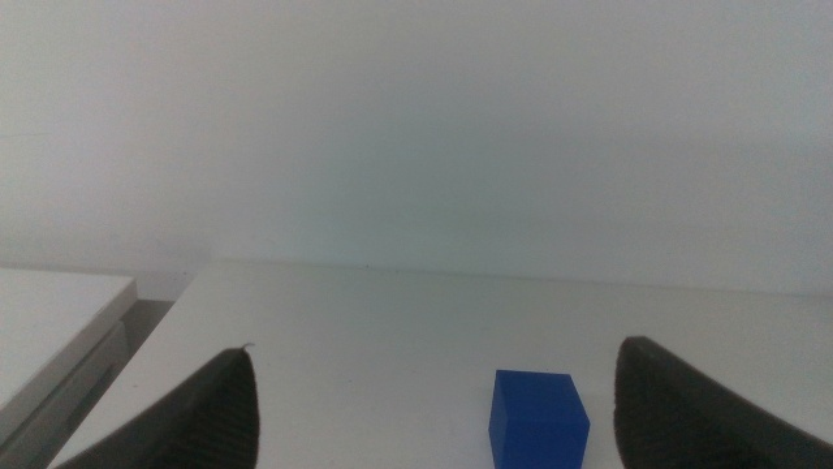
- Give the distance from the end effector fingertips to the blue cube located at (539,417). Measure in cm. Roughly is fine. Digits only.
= 25
